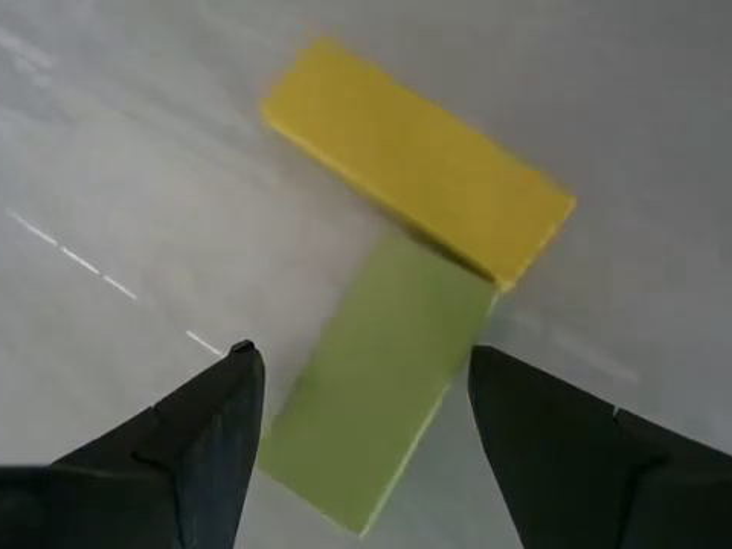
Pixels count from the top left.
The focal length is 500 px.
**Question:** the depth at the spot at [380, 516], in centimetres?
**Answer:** I'd say 12.3 cm.

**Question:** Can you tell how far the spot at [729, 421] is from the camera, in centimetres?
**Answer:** I'd estimate 11.8 cm.

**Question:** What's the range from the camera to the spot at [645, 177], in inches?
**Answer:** 5.1 in, roughly.

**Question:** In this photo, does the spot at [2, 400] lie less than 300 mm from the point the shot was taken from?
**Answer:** yes

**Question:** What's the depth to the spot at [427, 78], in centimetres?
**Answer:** Close to 14.2 cm.

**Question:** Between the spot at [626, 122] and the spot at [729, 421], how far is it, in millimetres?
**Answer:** Just about 75 mm.

